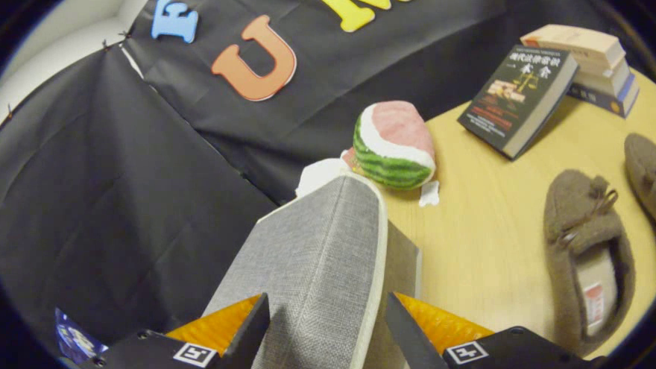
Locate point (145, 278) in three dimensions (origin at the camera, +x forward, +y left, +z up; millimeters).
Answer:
(683, 748, -430)

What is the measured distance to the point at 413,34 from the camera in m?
0.526

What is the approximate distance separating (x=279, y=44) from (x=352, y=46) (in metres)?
0.247

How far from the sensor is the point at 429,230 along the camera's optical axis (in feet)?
1.120

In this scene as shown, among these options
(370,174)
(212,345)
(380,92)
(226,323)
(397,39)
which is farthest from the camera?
(380,92)

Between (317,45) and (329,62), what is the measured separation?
0.080m

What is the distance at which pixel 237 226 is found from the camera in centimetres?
95.6

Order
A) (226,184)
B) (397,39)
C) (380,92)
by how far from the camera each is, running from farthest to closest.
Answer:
(226,184) → (380,92) → (397,39)

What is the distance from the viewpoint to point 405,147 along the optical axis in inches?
15.28

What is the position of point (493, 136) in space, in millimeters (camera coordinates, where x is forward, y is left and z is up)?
(334, -285, 97)

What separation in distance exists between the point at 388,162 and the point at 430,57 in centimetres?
45.3

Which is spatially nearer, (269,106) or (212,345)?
(212,345)

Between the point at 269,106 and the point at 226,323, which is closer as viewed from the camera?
the point at 226,323

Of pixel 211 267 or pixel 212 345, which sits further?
pixel 211 267

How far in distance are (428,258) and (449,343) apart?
251 millimetres

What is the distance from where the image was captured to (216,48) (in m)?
0.710

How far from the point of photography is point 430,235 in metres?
0.332

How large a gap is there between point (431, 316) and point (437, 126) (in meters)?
0.583

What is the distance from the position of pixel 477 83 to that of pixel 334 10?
0.497 meters

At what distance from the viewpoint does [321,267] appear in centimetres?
15.9

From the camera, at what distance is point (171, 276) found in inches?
29.42

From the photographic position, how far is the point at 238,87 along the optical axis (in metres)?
0.799

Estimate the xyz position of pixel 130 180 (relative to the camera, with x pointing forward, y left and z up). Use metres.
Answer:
(0.732, 0.810, 0.027)
